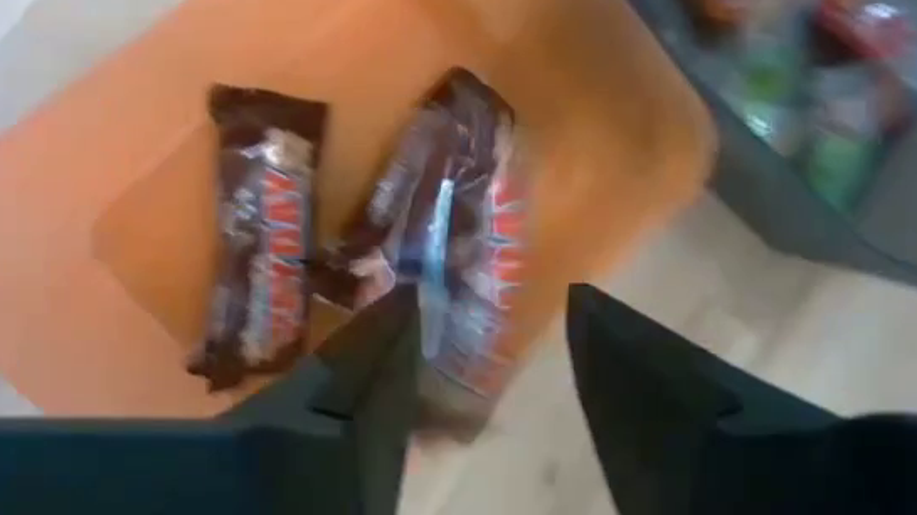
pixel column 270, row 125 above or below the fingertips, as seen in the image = above
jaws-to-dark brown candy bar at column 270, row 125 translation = 6.9 cm to the left, then 2.3 cm up, then 8.0 cm forward
